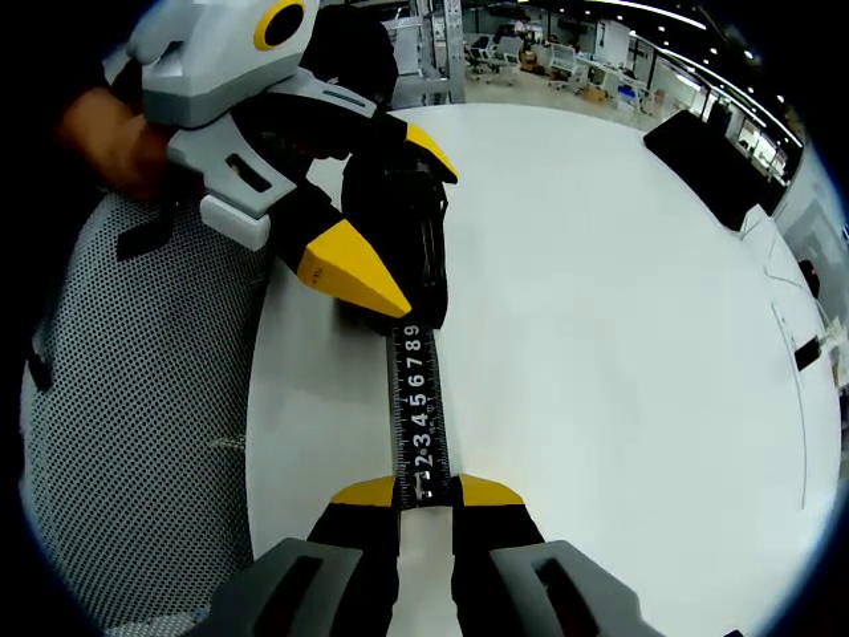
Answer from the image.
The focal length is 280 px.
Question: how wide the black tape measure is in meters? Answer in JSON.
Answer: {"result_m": 0.023}

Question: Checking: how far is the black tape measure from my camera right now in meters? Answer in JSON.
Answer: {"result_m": 0.109}

